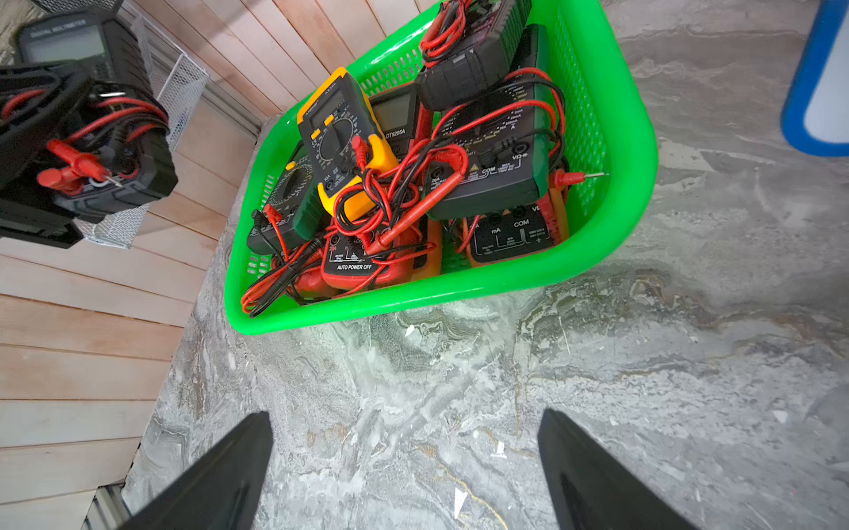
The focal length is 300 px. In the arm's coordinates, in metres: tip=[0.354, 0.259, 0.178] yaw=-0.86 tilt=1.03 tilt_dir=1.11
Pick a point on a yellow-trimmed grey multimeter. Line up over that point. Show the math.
Yellow-trimmed grey multimeter: pixel (337, 115)
Where the gripper would land: (528, 421)
Gap right in the image ~ -0.094 m
Gap up in the image ~ 0.222 m
Image right, in the arm's axes = (cos(yaw), sin(yaw)) = (cos(-0.86), sin(-0.86)) = (0.652, -0.758)
Image up, in the arm's axes = (-sin(yaw), cos(yaw)) = (0.758, 0.652)
Move = gap right * image right + gap up * image up = -0.094 * (0.652, -0.758) + 0.222 * (0.758, 0.652) = (0.107, 0.216) m
Goal = tip + move = (0.354, 0.259) + (0.107, 0.216) = (0.461, 0.475) m
Length of the move = sqrt(0.107**2 + 0.216**2) = 0.241 m
Lined up before moving (within 0.02 m)? 0.241 >= 0.02, so no
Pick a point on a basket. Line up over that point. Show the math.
Basket: pixel (611, 144)
Where the gripper would land: (528, 421)
Gap right in the image ~ 0.085 m
Gap up in the image ~ 0.129 m
Image right, in the arm's axes = (cos(yaw), sin(yaw)) = (cos(-0.86), sin(-0.86)) = (0.652, -0.758)
Image up, in the arm's axes = (-sin(yaw), cos(yaw)) = (0.758, 0.652)
Move = gap right * image right + gap up * image up = 0.085 * (0.652, -0.758) + 0.129 * (0.758, 0.652) = (0.153, 0.020) m
Goal = tip + move = (0.354, 0.259) + (0.153, 0.020) = (0.507, 0.279) m
Length of the move = sqrt(0.153**2 + 0.020**2) = 0.154 m
Lined up before moving (within 0.02 m)? 0.154 >= 0.02, so no
